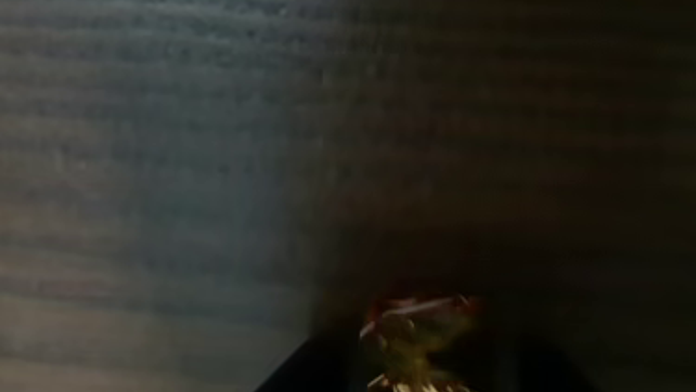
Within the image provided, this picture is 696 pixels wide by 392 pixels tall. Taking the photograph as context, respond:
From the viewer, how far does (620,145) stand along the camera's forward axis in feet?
0.240

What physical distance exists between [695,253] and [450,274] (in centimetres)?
3.4

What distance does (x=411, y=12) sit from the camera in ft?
0.229

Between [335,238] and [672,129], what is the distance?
4.7 centimetres

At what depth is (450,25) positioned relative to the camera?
0.070 meters

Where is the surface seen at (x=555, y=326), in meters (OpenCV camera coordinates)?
(0.030, 0.019, 0.087)

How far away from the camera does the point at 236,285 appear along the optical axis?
0.298 feet

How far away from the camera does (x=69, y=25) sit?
77 mm

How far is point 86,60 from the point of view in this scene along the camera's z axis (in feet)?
0.257

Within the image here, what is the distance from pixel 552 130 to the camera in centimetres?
7.4

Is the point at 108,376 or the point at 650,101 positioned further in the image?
the point at 108,376

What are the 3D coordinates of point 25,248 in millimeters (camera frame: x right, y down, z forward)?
(-44, 7, 92)

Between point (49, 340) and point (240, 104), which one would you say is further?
point (49, 340)

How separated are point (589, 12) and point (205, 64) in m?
0.047

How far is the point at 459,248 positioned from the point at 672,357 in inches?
1.48

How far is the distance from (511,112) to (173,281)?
53mm

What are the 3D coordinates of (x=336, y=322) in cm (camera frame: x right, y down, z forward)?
(-0.1, 1.8, 9.1)

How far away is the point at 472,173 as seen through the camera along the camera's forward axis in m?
0.078

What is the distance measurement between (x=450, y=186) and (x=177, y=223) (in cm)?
3.7

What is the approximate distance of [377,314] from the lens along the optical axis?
0.082m
